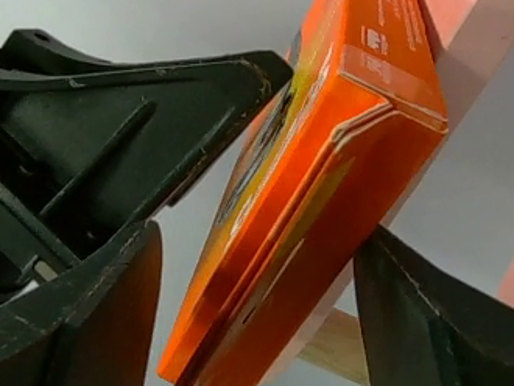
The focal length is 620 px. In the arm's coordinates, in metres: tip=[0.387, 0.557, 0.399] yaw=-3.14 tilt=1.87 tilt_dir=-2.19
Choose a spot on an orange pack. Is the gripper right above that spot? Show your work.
Orange pack: at (332, 154)
Going straight down, the gripper lands at: (246, 222)
Offset right in the picture ≈ 0.028 m
Offset up in the picture ≈ -0.028 m (measured parallel to the ground, though from here the point appears above the landing spot)
Picture right, in the arm's axes = (cos(yaw), sin(yaw)) = (cos(-3.14), sin(-3.14)) = (-1.000, -0.002)
Picture up, in the arm's axes = (-sin(yaw), cos(yaw)) = (0.002, -1.000)
Move = offset right * picture right + offset up * picture up = 0.028 * (-1.000, -0.002) + (-0.028) * (0.002, -1.000) = (-0.028, 0.028) m
Target = tip + move = (0.387, 0.557) + (-0.028, 0.028) = (0.359, 0.585) m
Length of the move = sqrt((-0.028)^2 + 0.028^2) = 0.040 m
Lined up (within 0.02 m)? 0.040 >= 0.02, so no
